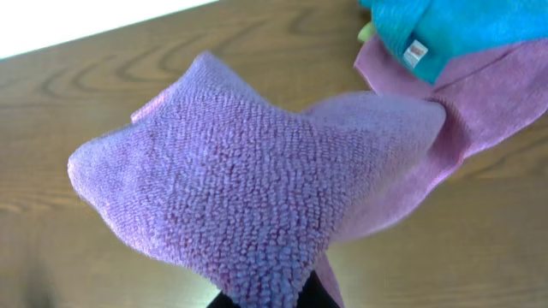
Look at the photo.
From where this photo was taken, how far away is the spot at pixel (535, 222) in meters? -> approx. 0.306m
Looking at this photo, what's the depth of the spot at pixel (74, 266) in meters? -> approx. 0.464m
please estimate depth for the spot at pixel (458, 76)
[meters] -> approx. 0.325m
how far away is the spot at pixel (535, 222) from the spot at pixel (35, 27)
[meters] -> approx. 0.875m
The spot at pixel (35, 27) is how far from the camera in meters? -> approx. 0.557m
